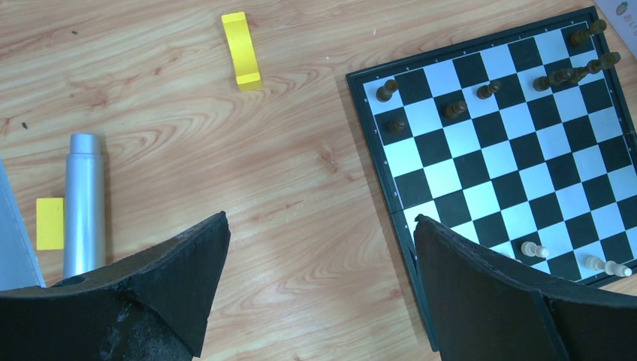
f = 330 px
[INFO] the silver cylinder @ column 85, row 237 offset from gripper (L/R): Left 0.228 m.
[INFO] gripper approach offset of the silver cylinder: 0.073 m.
[INFO] sensor-to-yellow block @ column 49, row 206 distance: 0.313 m.
[INFO] distance from fingertips to the board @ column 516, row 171: 0.310 m.
[INFO] the yellow block @ column 49, row 206 lateral offset from jaws: Left 0.266 m.
